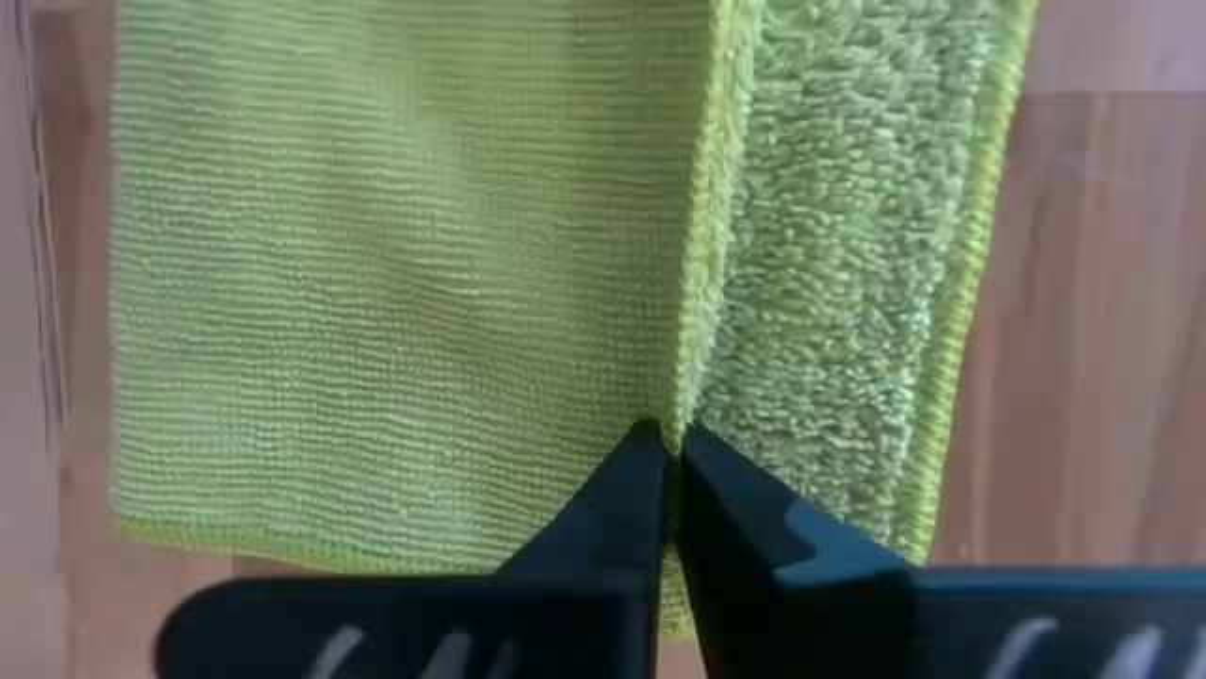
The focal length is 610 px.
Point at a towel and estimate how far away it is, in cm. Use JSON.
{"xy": [513, 225], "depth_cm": 11.2}
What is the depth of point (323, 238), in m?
0.120
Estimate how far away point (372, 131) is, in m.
0.115
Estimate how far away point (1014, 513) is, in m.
0.102
